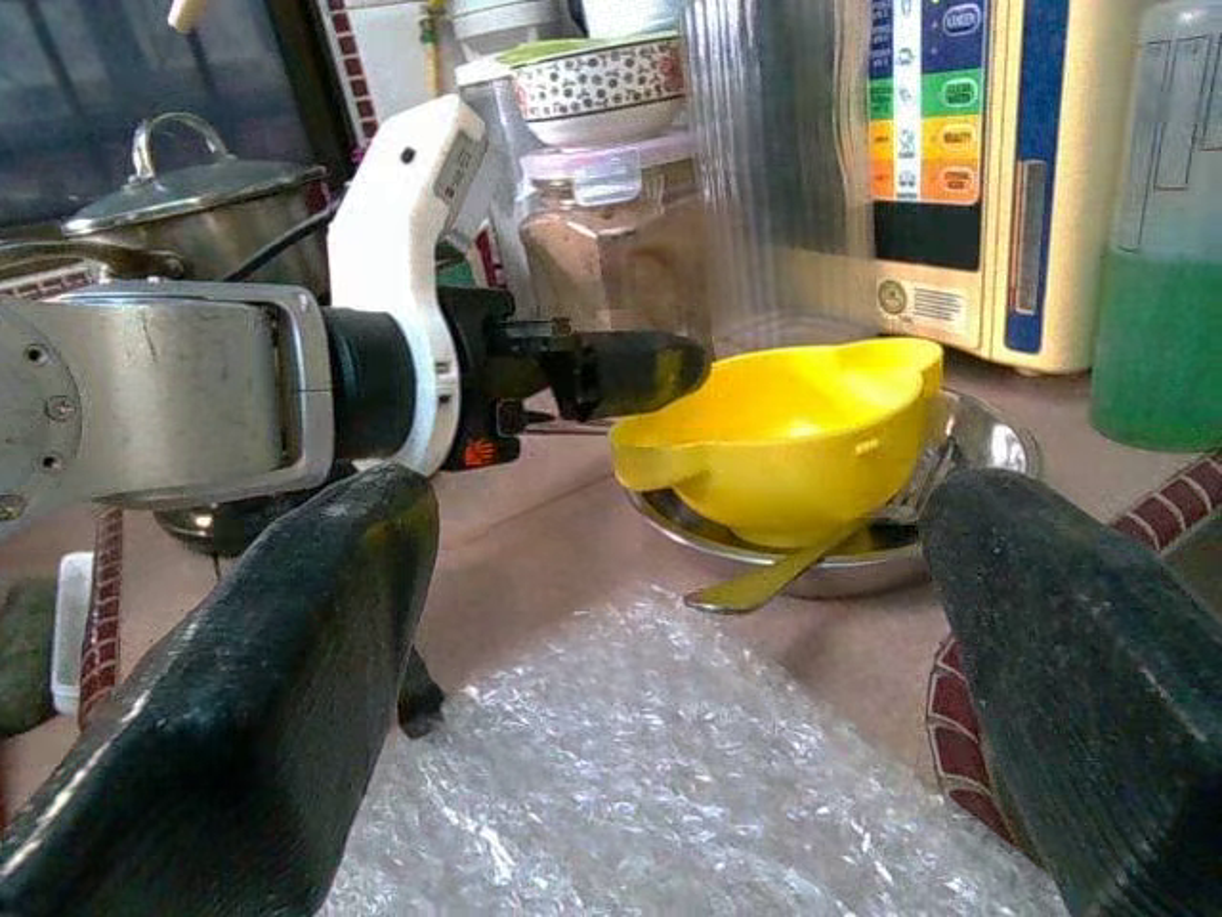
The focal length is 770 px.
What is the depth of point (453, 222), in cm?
23.1
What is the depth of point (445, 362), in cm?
21.8
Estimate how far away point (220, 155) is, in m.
0.617
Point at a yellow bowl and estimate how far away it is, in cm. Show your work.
Location: (795, 440)
Opposite edges: (616, 466), (923, 434)
Size in the image = √((923 - 616)² + (466 - 434)²) = 309 px
Actual size ≈ 11.2 cm
Depth = focal length × actual size / size in the image = 770 × 11.2 / 309 = 27.9 cm
